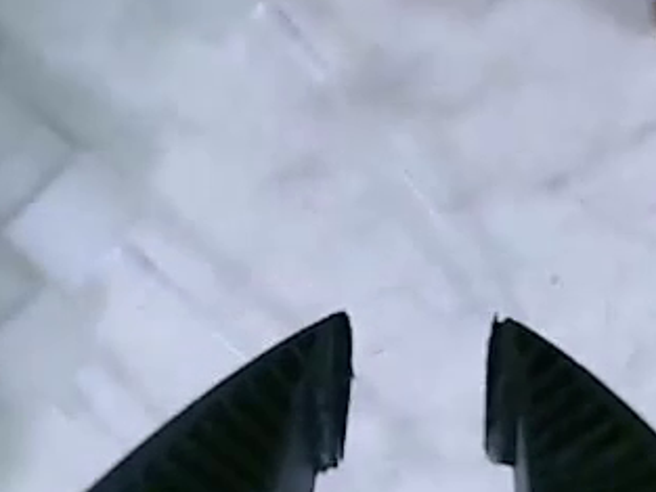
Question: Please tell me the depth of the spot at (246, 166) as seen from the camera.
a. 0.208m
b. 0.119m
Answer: a. 0.208m

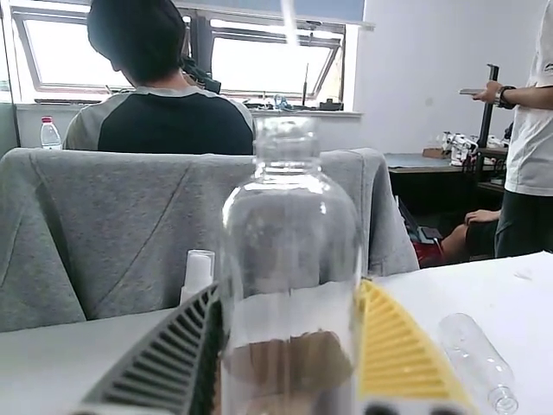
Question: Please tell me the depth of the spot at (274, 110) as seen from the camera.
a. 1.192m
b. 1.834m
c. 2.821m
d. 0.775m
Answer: c. 2.821m

